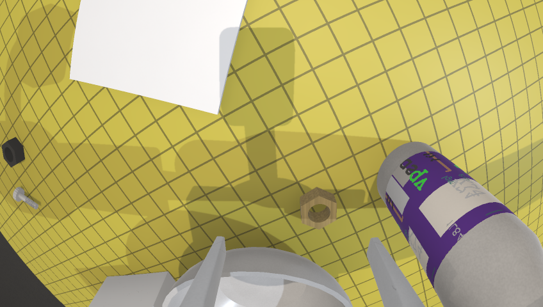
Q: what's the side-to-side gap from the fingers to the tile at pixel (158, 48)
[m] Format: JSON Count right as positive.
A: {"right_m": -0.068}
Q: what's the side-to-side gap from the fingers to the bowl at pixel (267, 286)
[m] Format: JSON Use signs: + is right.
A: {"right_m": -0.015}
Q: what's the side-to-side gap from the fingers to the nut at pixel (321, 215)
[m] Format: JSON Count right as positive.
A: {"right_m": 0.016}
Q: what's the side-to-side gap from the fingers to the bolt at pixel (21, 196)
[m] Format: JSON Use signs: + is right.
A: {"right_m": -0.217}
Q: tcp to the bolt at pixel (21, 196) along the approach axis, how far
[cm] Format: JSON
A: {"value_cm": 3.8}
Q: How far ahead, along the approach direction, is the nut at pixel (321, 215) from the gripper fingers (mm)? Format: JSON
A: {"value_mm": 41}
